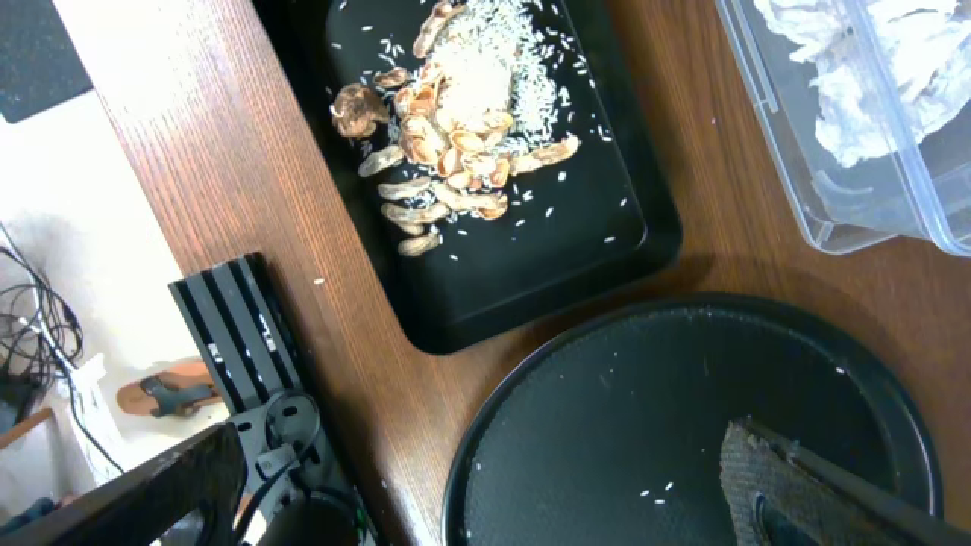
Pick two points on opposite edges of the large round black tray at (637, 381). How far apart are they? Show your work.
True size ≈ 31.9 cm
Opposite edges: (475, 419), (921, 419)
Apparent size = 921 − 475 = 446 px
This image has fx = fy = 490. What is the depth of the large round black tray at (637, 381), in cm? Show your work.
Depth = focal length × true size / apparent size = 490 × 31.9 / 446 = 35.0 cm
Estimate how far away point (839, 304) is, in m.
0.35
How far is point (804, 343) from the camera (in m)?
0.35
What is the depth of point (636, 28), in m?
0.32
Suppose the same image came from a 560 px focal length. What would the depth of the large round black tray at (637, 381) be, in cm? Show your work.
Depth = focal length × true size / apparent size = 560 × 31.9 / 446 = 40.1 cm
